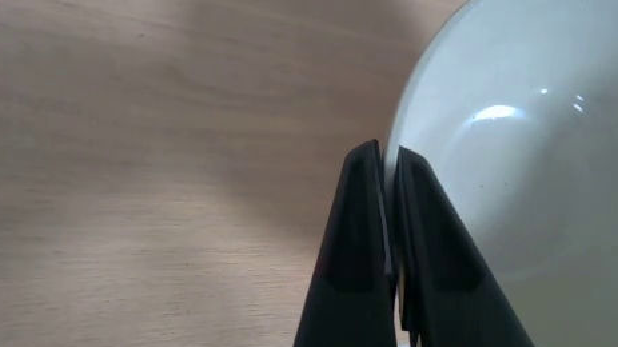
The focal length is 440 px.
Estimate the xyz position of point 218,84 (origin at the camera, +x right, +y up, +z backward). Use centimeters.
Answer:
(-3.8, 3.7, -18.9)

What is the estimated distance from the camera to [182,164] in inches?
7.08

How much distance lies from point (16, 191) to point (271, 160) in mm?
91

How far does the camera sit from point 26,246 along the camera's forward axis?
156mm

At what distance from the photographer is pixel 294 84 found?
202mm

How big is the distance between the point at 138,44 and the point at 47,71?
33 millimetres

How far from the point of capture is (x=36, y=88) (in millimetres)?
165

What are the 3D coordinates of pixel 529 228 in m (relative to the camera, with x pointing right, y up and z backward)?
(0.090, -0.023, -0.168)

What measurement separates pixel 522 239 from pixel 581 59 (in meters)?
0.072

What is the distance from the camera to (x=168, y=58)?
0.601 feet

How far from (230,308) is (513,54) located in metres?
0.144

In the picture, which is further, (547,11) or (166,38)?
(166,38)

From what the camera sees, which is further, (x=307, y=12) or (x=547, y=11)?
(x=307, y=12)

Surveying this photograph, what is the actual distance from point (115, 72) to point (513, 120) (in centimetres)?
15.6

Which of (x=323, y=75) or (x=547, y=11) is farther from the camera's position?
(x=323, y=75)

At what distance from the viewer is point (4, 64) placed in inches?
6.39

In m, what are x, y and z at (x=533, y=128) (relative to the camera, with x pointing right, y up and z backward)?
(0.090, 0.018, -0.167)

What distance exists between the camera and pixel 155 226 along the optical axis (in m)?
0.173

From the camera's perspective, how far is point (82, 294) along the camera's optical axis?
0.160m

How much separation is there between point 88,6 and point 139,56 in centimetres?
2.5

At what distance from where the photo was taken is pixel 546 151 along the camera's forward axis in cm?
16.7
